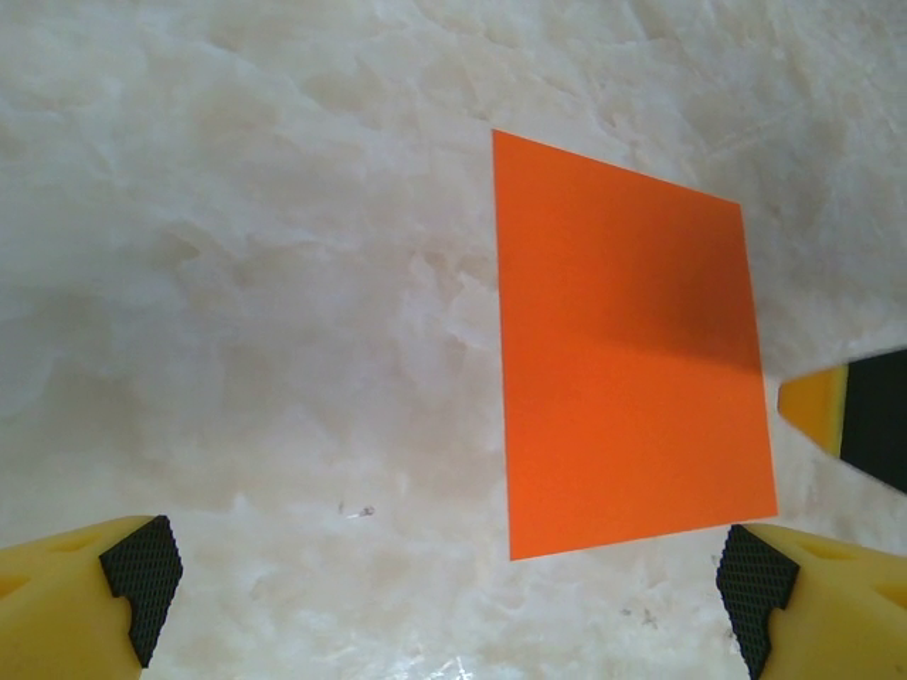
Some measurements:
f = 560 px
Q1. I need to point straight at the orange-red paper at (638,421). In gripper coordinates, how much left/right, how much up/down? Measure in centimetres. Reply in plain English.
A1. Aligning the claw with the orange-red paper at (638,421) in gripper coordinates takes 9.4 centimeters right and 8.3 centimeters down.

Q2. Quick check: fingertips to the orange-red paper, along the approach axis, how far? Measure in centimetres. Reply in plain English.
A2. The approach-axis offset between the TCP and the orange-red paper is 16.2 centimeters.

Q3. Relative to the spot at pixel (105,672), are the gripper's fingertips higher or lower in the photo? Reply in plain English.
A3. In the photo, the gripper's fingertips appear higher than the spot at pixel (105,672).

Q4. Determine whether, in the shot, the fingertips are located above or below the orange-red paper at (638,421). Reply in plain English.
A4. The fingertips appear below the orange-red paper at (638,421) in the shot.

